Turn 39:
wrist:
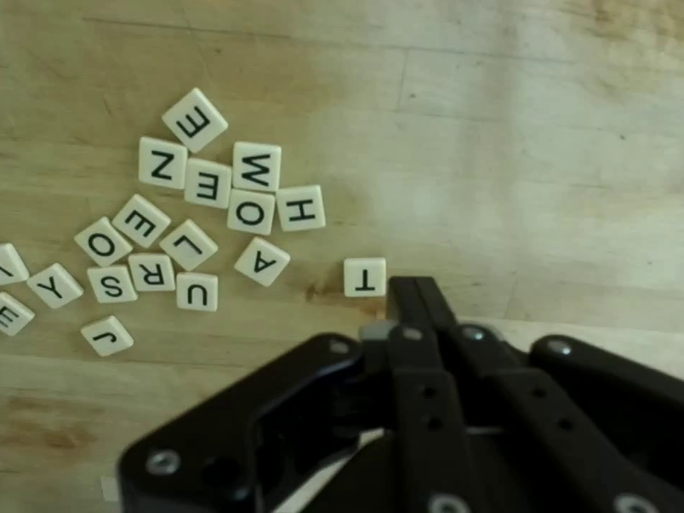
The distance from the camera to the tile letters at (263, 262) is 232mm.
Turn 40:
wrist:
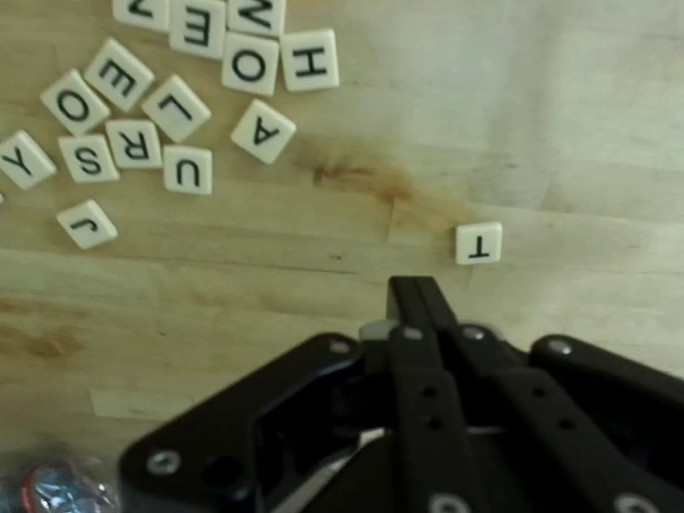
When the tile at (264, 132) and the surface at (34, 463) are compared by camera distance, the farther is the surface at (34, 463).
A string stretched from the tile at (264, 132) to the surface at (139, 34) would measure 54mm.
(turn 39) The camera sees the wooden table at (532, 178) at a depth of 217mm.
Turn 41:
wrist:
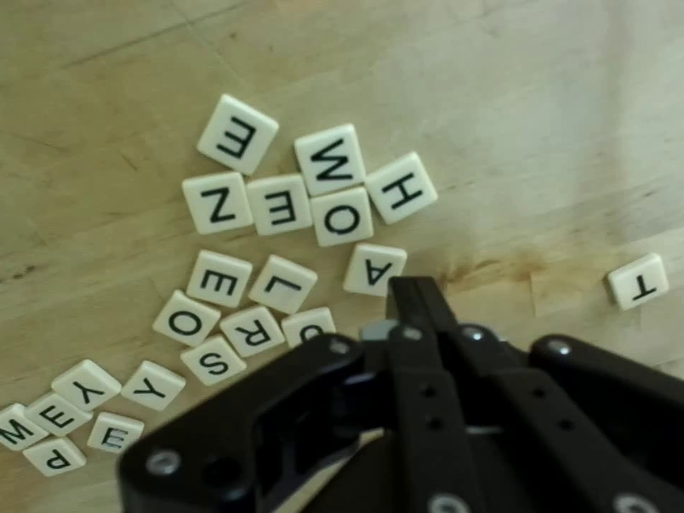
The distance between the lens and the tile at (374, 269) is 186mm.
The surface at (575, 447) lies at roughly 83mm from the camera.
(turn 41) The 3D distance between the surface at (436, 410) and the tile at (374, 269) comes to 96mm.
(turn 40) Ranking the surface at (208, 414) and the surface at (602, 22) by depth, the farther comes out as the surface at (602, 22).
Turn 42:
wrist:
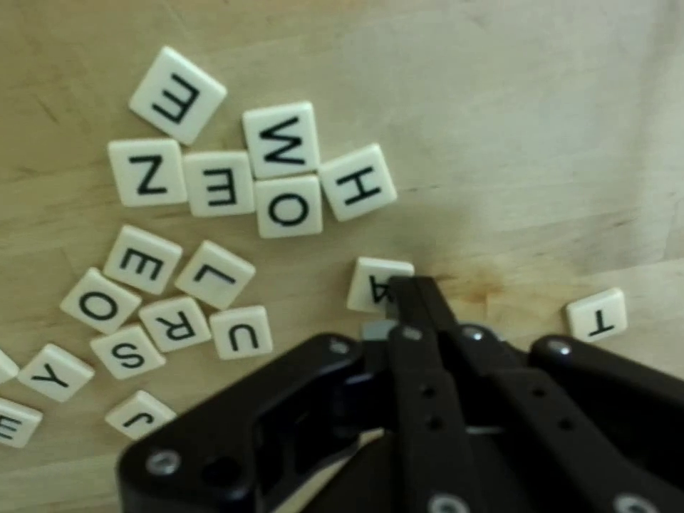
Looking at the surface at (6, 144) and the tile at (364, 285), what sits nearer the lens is the surface at (6, 144).
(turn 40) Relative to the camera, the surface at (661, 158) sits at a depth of 208mm.
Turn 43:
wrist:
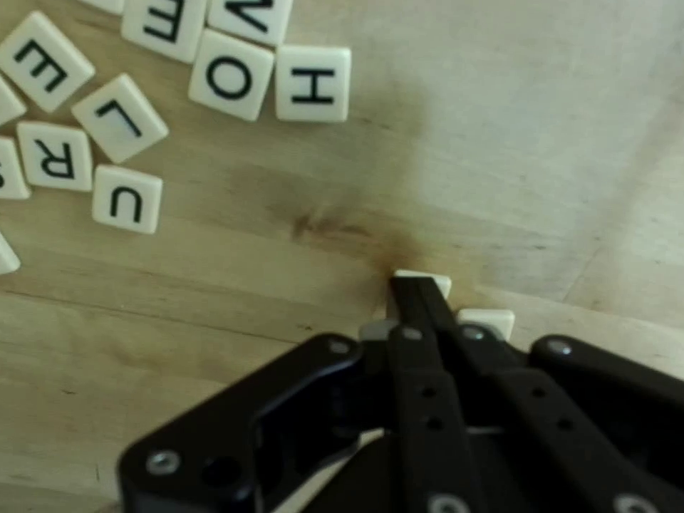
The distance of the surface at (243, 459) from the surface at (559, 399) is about 58mm.
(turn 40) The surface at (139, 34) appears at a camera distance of 178mm.
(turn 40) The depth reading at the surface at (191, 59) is 183mm.
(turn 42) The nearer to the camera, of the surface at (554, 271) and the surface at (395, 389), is the surface at (395, 389).
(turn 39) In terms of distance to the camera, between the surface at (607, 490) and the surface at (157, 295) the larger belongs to the surface at (157, 295).
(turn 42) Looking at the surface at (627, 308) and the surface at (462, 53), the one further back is the surface at (627, 308).
